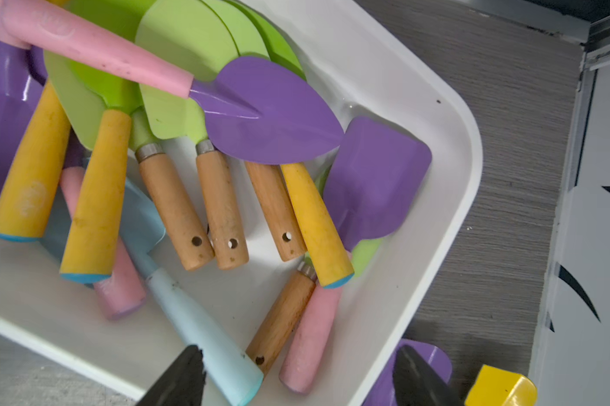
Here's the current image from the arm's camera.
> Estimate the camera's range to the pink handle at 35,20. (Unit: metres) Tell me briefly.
The z-distance from the camera to the pink handle at 35,20 is 0.163 m.
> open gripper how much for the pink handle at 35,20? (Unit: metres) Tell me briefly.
The breadth of the pink handle at 35,20 is about 0.023 m.
